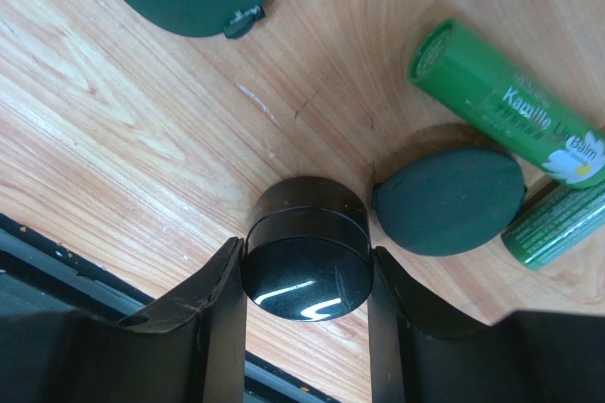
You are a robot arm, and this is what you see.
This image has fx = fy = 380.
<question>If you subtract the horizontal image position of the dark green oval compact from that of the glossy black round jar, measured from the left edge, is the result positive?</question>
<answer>No.</answer>
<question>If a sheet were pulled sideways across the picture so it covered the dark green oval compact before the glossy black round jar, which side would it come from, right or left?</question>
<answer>Right.</answer>
